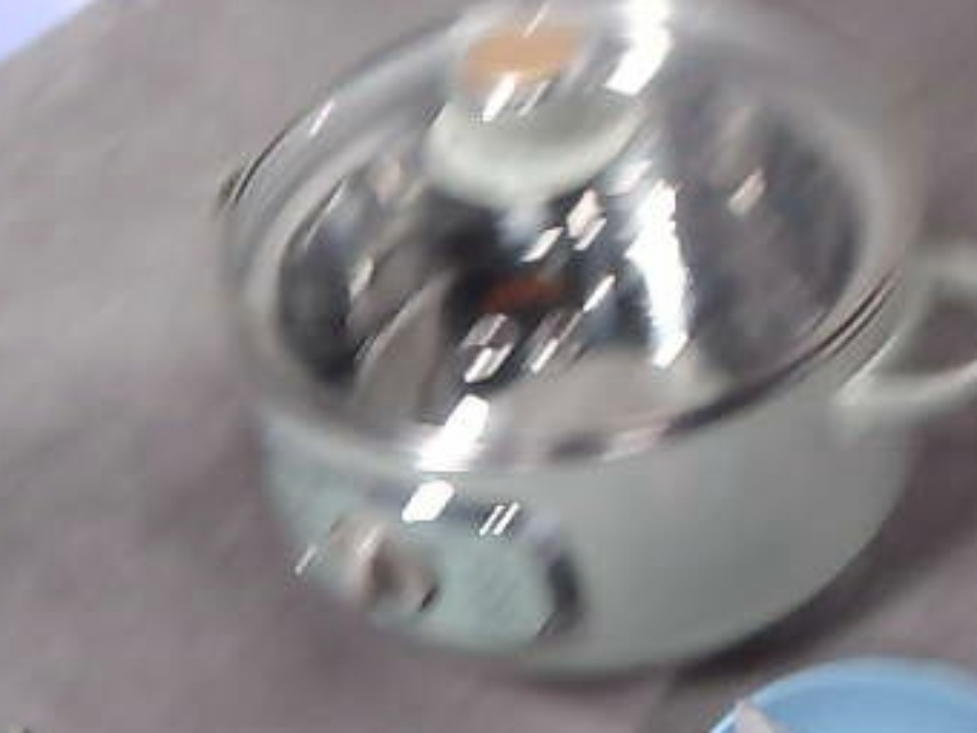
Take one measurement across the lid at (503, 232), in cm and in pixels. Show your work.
Real size ~ 23.1 cm
Edges: (231, 268), (915, 179)
Size in the image = sqrt((915 - 231)**2 + (268 - 179)**2) = 690 px
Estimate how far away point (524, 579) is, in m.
0.40
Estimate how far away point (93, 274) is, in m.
0.71
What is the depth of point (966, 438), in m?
0.51
